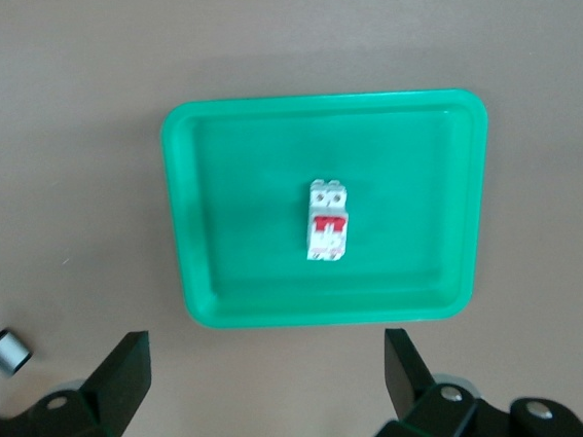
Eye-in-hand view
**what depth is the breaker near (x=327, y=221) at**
Around 15.4 inches.

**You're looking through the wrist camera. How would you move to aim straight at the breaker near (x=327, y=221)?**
Slide 1.8 inches to the right and 0.2 inches up.

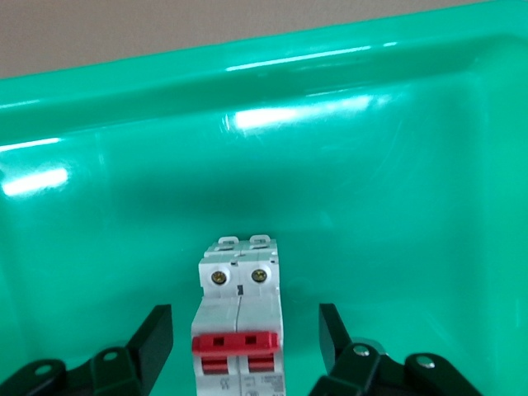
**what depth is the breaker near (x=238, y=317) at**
Around 5.1 inches.

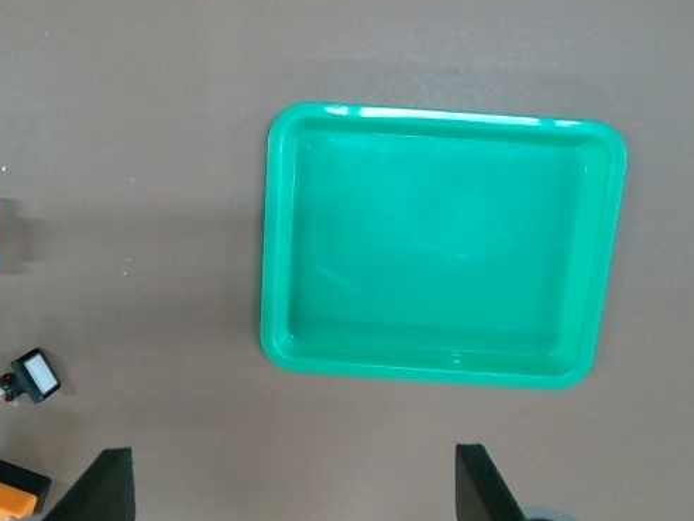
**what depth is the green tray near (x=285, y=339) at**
Around 22.1 inches.

